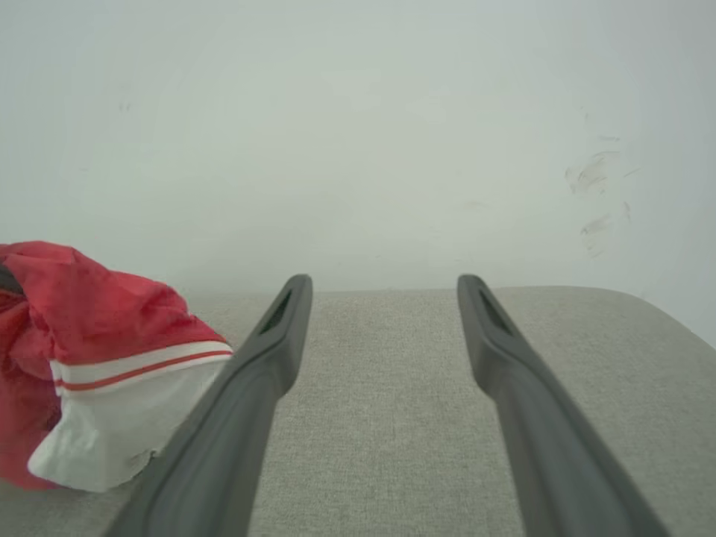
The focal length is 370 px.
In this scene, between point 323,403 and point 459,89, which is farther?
point 459,89

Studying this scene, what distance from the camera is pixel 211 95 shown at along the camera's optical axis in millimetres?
566

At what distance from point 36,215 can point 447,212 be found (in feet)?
2.422

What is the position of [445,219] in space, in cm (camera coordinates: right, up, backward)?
(14.9, 8.4, -61.2)

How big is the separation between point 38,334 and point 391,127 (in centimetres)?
49.8

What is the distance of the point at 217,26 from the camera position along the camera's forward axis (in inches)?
20.79

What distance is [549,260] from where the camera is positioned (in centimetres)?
62.5

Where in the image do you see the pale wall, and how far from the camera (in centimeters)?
[381, 112], 55.5 centimeters

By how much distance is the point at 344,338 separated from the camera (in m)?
0.375

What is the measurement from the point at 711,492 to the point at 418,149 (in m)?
0.509

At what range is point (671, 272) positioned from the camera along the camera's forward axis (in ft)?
2.020

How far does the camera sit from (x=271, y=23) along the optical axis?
520 mm

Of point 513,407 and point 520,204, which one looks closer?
point 513,407

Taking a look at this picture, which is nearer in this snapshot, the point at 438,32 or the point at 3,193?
the point at 438,32

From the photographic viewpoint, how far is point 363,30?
20.19 inches

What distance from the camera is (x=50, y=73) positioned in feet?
1.883

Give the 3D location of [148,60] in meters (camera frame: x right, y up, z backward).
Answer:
(-0.317, 0.315, -0.554)

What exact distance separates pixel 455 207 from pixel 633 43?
345 mm
